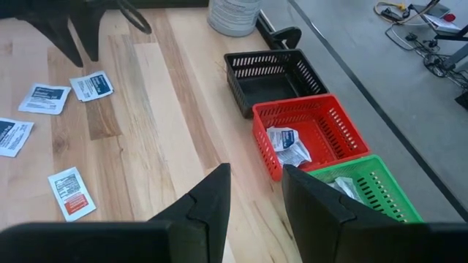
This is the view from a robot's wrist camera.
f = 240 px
Would turning the camera right swing it toward or away from the white packet at <77, 205>?
(A) toward (B) away from
B
Turn this photo upside down. Is the gripper then to the left or right of the white packet at <77, 205>?
(A) left (B) right
A
Which half of the picture (left or right) would you mask so that the part of the green bin at <382, 196> disappears?
(A) left (B) right
B
